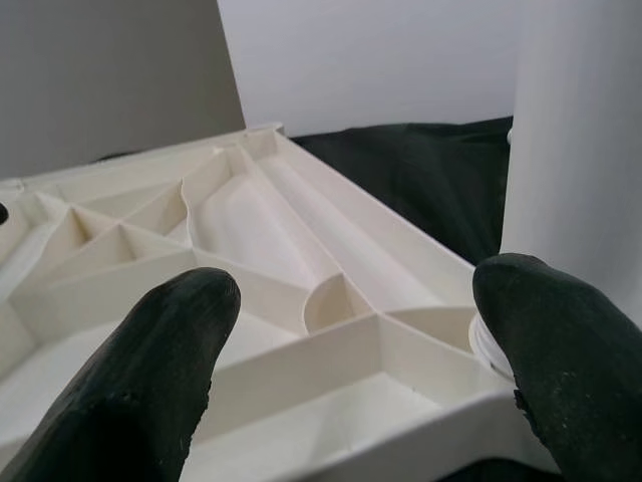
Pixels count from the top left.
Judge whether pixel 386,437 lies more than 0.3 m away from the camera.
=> no
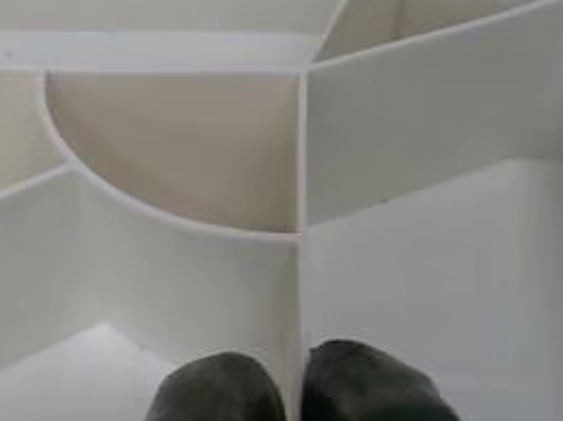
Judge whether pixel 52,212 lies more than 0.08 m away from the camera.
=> yes
